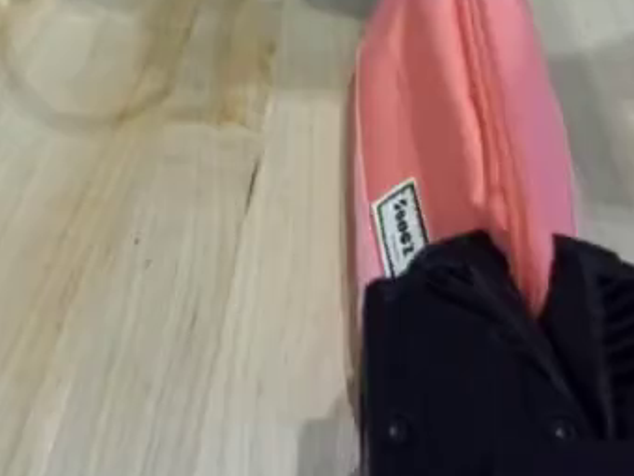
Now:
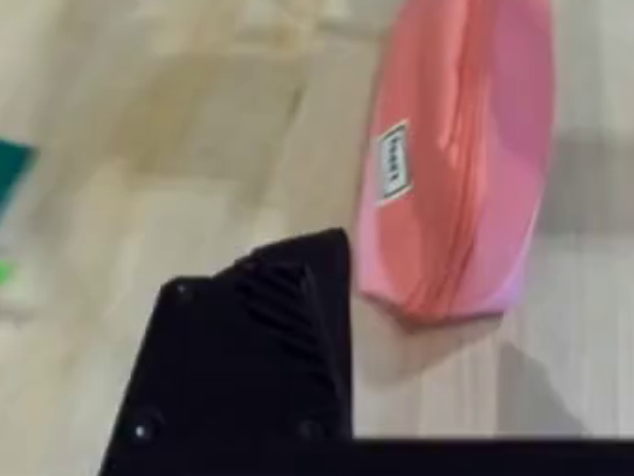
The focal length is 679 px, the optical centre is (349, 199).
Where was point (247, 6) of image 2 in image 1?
[177, 81]
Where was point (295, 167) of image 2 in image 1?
[263, 264]
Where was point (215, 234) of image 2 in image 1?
[170, 370]
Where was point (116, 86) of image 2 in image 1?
[22, 198]
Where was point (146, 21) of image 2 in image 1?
[55, 114]
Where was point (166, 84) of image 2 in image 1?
[87, 186]
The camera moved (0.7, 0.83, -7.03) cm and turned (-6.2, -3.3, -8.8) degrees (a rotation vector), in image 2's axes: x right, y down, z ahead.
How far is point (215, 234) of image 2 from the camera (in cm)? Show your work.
Same point in image 1: (170, 370)
Lens distortion: small
With the camera's turn undone = (170, 370) rotated by (6.2, 3.3, 8.8) degrees = (196, 267)
Parallax in y = 267 - 234 = 33 px
Pixels from centre = 267 - 199 = 68 px
Depth = (focal length * move down - pixels from centre * move ahead) / parallax = (679 * 0.83 - 68 * (-7.03)) / 33 = (563.57 - (-478.04)) / 33 = 1041.61 / 33 = 31.6 cm
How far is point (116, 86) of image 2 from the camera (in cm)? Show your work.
Same point in image 1: (22, 198)
Lens distortion: small
With the camera's turn undone = (22, 198) rotated by (6.2, 3.3, 8.8) degrees = (75, 79)
Parallax in x = 75 - 116 = -41 px
Pixels from centre = 75 - 349 = -274 px
Depth = (focal length * move right - pixels from centre * move ahead) / parallax = (679 * 0.7 - (-274) * (-7.03)) / (-41) = (475.3 - 1926.22) / (-41) = -1450.92 / (-41) = 35.4 cm
